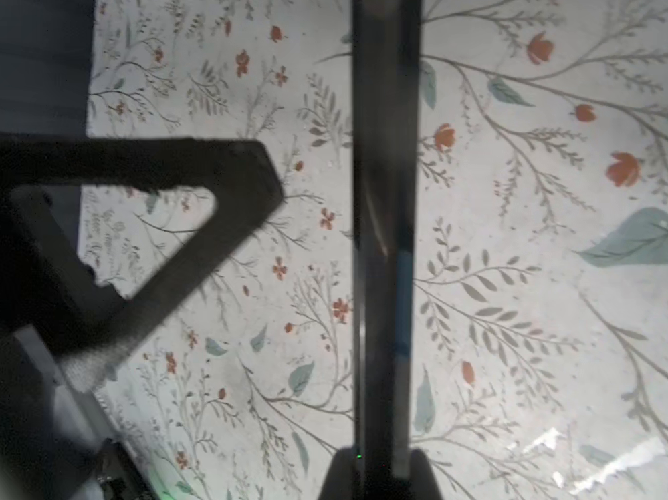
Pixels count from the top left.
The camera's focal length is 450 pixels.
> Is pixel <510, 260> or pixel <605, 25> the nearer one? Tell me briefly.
Pixel <605, 25>, I think.
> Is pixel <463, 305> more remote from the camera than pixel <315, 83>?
no
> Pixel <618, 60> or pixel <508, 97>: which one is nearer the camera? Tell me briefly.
Going with pixel <618, 60>.
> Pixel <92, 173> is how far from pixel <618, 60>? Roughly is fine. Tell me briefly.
Just about 17cm.
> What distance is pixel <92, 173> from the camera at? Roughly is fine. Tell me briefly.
The depth is 11cm.
